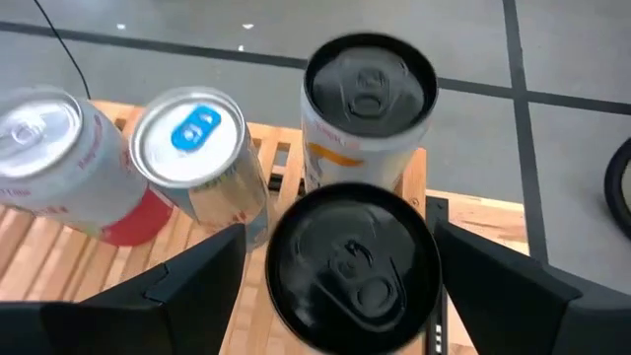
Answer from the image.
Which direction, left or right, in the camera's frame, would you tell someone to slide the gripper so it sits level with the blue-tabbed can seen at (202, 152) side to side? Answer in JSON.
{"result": "left"}
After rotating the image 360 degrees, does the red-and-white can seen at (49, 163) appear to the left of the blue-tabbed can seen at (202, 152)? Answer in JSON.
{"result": "yes"}
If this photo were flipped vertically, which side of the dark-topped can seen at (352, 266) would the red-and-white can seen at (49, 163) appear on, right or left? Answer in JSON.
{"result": "left"}
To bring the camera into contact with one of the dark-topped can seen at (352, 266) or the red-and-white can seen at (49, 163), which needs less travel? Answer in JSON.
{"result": "the dark-topped can"}
